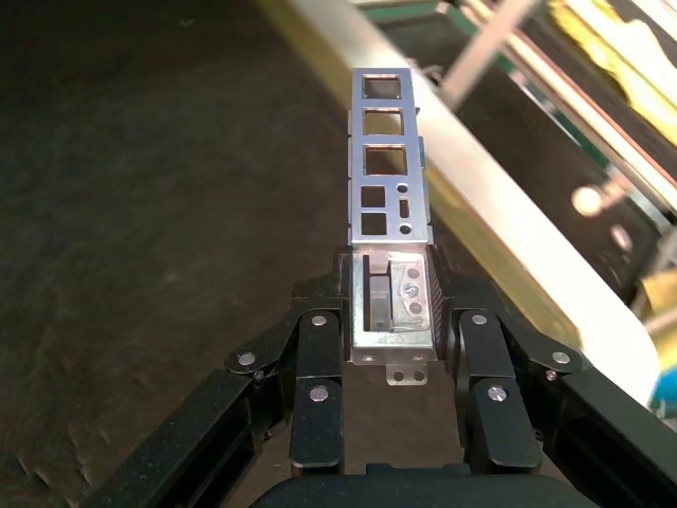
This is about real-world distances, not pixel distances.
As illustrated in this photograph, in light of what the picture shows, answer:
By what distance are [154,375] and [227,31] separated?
0.950 ft

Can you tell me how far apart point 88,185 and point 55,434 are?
5.25 inches

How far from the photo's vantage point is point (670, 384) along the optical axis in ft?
3.06

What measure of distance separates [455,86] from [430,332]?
0.59 meters

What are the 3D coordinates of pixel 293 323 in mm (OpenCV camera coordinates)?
(-12, 19, 123)

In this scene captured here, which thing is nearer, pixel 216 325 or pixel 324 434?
pixel 324 434

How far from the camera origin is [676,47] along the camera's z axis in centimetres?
116.9

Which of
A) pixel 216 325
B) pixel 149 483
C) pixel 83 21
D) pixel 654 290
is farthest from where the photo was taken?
pixel 654 290

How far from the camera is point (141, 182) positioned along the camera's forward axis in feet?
0.91

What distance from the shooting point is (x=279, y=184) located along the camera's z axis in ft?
1.07

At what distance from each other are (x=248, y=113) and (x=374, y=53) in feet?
0.82

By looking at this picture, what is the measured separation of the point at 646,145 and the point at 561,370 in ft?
2.88

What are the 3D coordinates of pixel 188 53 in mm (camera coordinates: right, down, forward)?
(-112, -150, 352)

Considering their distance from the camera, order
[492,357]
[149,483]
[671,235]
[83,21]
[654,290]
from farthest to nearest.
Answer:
[671,235]
[654,290]
[83,21]
[492,357]
[149,483]

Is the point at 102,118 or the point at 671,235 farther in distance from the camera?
the point at 671,235

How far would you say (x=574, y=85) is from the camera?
0.82m

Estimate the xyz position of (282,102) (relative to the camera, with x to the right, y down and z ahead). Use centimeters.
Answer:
(-4.3, -12.0, 36.9)

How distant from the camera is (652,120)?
785mm

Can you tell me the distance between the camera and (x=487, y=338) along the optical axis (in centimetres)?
11.2

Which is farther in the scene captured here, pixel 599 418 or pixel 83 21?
pixel 83 21

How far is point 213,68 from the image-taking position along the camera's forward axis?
35.5 cm

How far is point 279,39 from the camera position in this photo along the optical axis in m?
0.40

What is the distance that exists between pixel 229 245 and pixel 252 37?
0.21 meters
